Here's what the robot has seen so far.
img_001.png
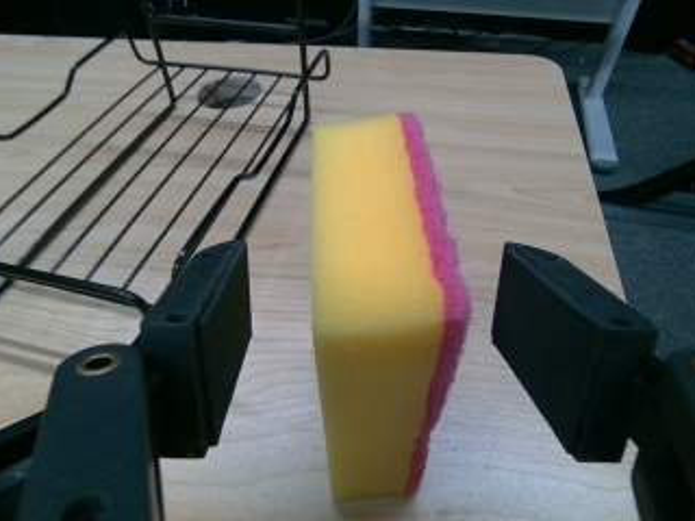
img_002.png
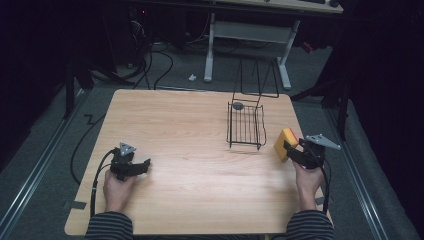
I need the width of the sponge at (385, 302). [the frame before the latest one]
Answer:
about 1.1in
